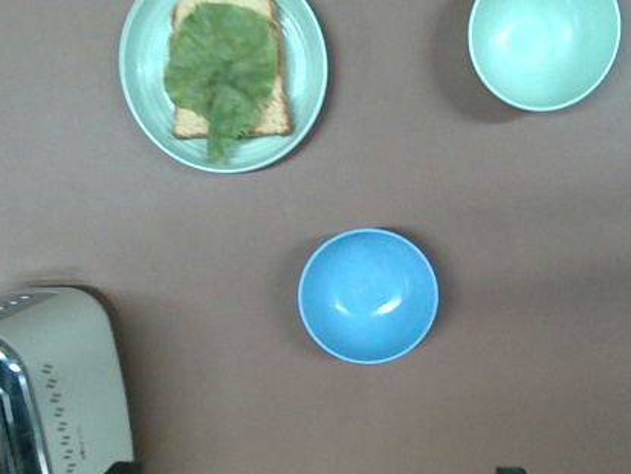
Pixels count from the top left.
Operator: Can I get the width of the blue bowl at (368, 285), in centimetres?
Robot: 14.0
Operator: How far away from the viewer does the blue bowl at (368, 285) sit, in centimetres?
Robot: 61.6
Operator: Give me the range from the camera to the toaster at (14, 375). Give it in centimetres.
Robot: 47.2
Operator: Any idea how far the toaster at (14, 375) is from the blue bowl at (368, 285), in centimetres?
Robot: 32.9
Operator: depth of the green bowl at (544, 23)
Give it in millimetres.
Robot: 561
